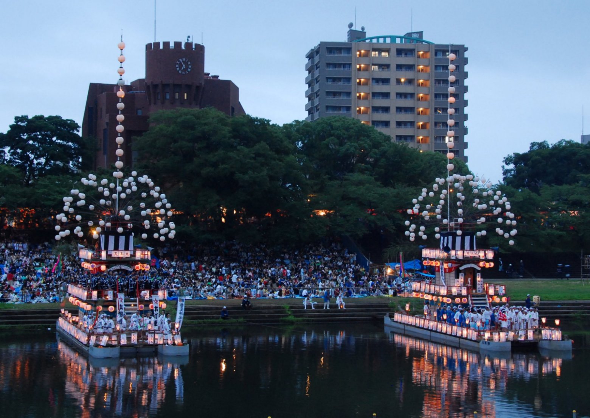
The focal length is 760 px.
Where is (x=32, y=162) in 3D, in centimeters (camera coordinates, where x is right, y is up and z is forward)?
(-2349, 414, 6812)

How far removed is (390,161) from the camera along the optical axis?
76125 millimetres

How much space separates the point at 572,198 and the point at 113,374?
5135 cm

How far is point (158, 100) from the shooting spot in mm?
73562

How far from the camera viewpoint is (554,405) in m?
25.0

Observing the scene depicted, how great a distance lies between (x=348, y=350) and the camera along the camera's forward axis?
36.4 meters

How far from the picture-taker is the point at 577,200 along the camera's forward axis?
69.9 meters

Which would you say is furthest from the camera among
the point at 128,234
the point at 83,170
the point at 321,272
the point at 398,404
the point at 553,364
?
the point at 83,170

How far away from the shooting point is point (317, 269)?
5741 centimetres

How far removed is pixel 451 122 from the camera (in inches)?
1699

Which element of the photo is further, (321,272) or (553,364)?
(321,272)

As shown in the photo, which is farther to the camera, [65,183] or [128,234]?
[65,183]

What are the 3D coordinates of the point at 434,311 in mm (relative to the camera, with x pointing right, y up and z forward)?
(7994, -5846, 43688)

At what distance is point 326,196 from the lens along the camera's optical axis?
65.5 m

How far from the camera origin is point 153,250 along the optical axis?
58.5 m

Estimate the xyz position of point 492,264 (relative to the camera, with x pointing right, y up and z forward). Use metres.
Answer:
(11.14, -3.14, 42.84)

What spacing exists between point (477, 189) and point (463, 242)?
1255cm

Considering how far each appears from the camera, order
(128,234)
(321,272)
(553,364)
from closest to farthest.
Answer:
(553,364)
(128,234)
(321,272)

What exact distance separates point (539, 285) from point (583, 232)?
11.1 m

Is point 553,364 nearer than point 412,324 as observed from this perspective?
Yes

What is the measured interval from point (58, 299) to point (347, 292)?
1914 cm

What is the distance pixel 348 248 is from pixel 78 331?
32558mm

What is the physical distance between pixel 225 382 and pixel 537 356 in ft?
49.5
